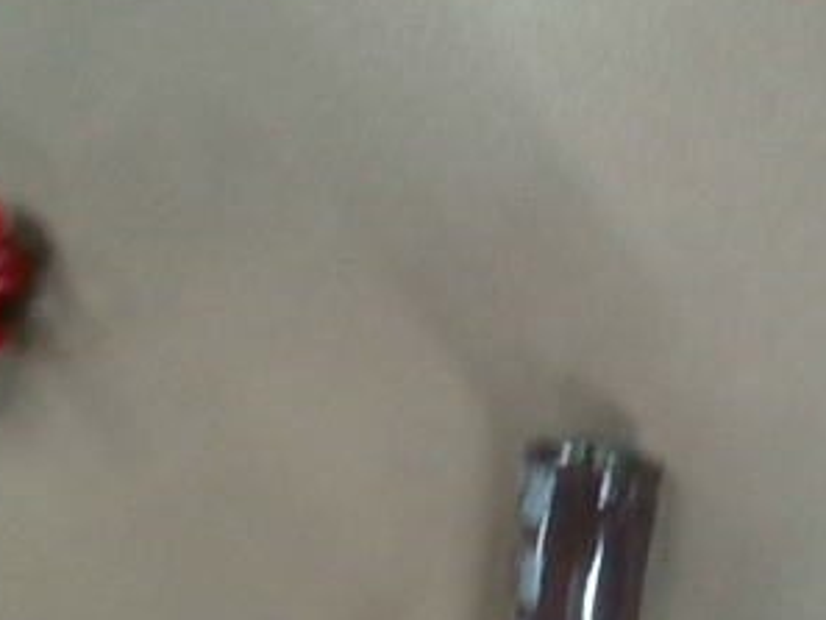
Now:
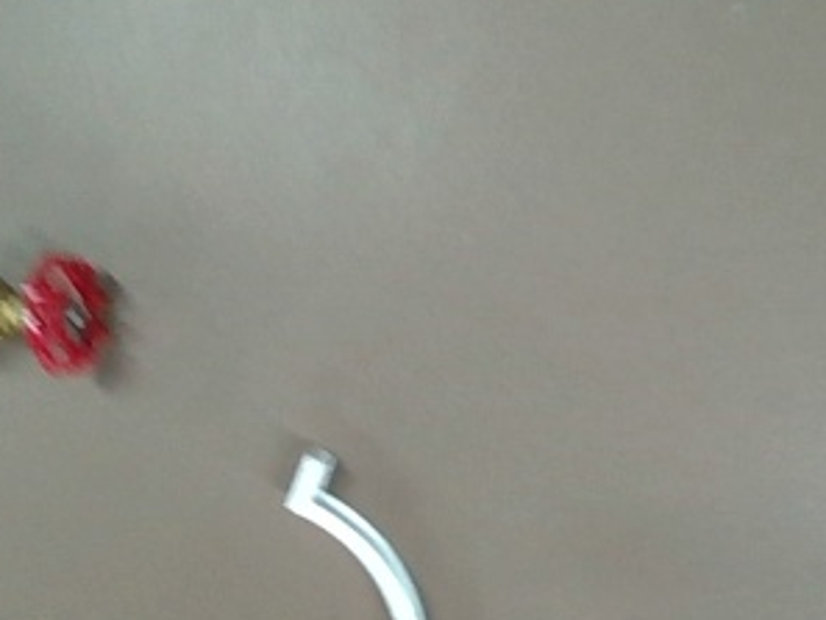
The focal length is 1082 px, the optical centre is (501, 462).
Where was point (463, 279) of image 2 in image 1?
[726, 482]
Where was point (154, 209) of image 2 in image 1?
[164, 130]
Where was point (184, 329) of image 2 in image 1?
[156, 381]
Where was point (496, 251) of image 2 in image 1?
[813, 453]
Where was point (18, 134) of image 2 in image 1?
out of view
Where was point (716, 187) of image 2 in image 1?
out of view
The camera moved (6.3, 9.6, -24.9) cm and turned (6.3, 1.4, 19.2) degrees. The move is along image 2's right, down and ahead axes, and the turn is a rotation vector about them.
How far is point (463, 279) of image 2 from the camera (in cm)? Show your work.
In image 1: (726, 482)
Lens distortion: small
Without the rotation = (726, 482) rotated by (-6.3, -1.4, -19.2) degrees = (714, 528)
Shift in x = 714 - 463 = 251 px
Pixels from centre = 714 - 501 = 213 px
Depth = (focal length · move right - pixels from centre · move ahead) / shift = (1082 · 6.3 - 213 · (-24.9)) / 251 = (6816.6 - (-5303.7)) / 251 = 12120.3 / 251 = 48.3 cm
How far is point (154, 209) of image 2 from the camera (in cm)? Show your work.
In image 1: (164, 130)
Lens distortion: small
Without the rotation = (164, 130) rotated by (-6.3, -1.4, -19.2) degrees = (73, 382)
Shift in y = 382 - 209 = 173 px
Pixels from centre = 382 - 462 = -80 px
Depth = (focal length · move down - pixels from centre · move ahead) / shift = (1082 · 9.6 - (-80) · (-24.9)) / 173 = (10387.2 - 1992) / 173 = 8395.2 / 173 = 48.5 cm
